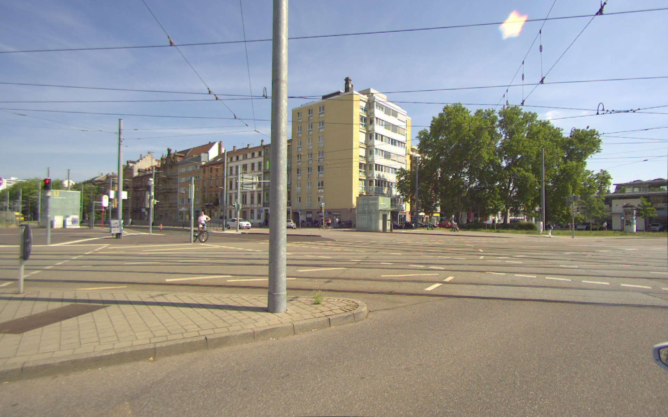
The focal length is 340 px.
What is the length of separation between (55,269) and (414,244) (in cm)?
1464

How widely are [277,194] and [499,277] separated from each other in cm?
597

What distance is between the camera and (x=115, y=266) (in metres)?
9.32

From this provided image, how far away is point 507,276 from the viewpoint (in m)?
8.27

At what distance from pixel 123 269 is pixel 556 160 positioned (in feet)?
193

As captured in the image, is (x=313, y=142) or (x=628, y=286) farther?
(x=313, y=142)

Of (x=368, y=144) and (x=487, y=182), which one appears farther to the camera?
(x=368, y=144)

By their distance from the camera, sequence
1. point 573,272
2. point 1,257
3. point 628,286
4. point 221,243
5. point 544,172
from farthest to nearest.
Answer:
point 544,172 → point 221,243 → point 1,257 → point 573,272 → point 628,286

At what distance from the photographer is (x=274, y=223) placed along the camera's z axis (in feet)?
15.3

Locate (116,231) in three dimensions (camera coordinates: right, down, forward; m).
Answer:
(-14.67, 1.30, 22.82)

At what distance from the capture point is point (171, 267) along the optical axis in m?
9.15

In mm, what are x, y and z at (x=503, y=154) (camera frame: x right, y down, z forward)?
(25730, -8298, 52604)

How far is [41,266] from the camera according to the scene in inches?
355

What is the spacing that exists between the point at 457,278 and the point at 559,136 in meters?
64.5

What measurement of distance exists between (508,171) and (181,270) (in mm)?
60085

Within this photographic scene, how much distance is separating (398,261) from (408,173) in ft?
157

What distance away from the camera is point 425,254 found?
42.4 feet

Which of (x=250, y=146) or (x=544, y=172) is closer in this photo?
(x=544, y=172)

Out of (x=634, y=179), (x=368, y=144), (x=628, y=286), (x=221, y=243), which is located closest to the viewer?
(x=628, y=286)

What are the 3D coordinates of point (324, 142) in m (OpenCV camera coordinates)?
(-2.25, -12.05, 62.84)

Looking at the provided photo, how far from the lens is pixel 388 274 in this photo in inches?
335

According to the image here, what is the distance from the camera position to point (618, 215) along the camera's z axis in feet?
198

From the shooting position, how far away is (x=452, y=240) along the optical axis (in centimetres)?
2138
